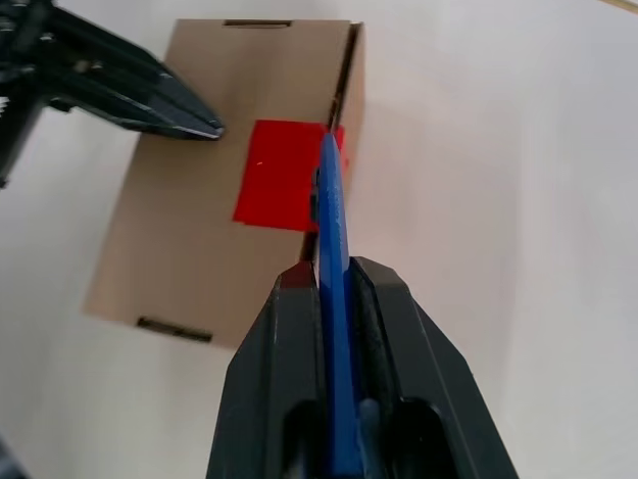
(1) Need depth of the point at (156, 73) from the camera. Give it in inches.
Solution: 6.1 inches
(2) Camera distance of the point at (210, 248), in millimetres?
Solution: 154 millimetres
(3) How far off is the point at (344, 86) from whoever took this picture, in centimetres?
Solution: 15.9 centimetres
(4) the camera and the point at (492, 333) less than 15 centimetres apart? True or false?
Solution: false
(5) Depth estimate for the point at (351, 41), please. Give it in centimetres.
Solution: 16.7 centimetres
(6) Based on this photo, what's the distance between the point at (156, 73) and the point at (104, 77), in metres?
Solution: 0.019 metres
